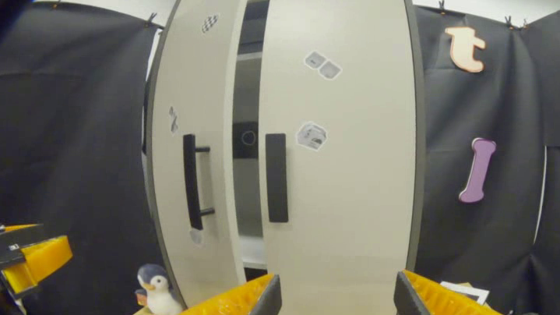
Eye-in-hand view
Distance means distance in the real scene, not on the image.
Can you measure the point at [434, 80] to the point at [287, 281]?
about 0.932 m
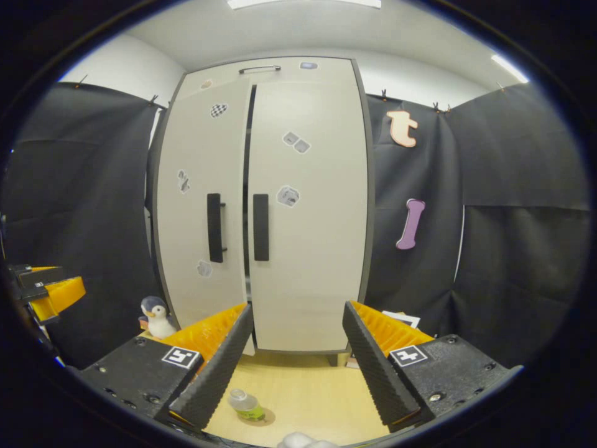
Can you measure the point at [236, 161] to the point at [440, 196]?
about 1.035 m
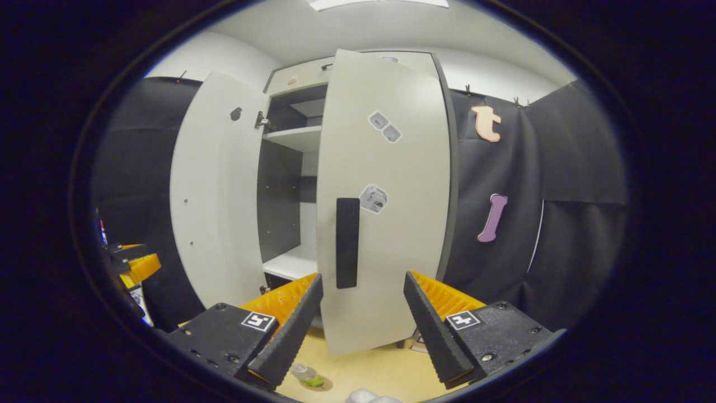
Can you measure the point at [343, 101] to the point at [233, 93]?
about 0.280 m
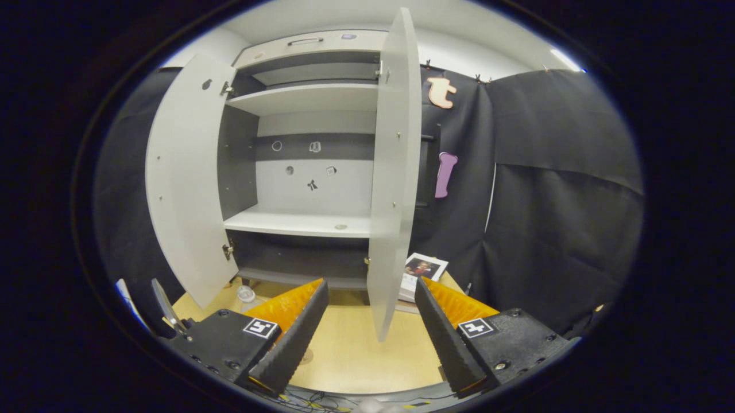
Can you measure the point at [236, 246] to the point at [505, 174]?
about 1.328 m
